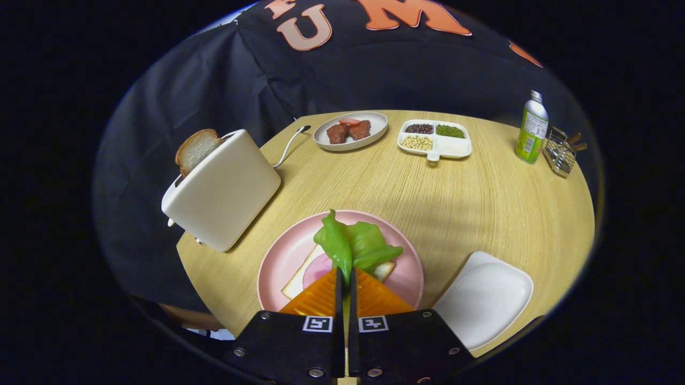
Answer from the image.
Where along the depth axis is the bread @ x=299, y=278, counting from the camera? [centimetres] 17.9 centimetres
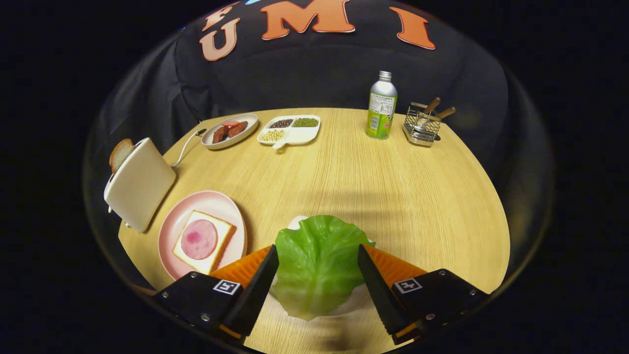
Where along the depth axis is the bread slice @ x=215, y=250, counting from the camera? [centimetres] 17.1 centimetres
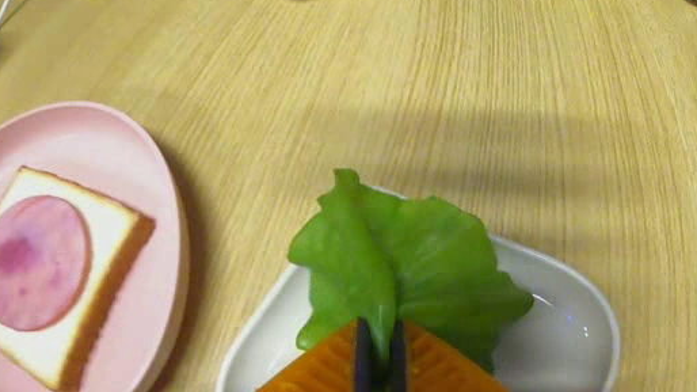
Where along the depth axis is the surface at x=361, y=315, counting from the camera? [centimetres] 14.3 centimetres
